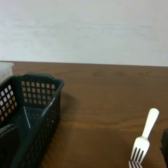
<question>Straight-line distance, gripper fingertips to the black basket located at (11, 117)?
A) 310mm
B) 520mm</question>
<answer>A</answer>
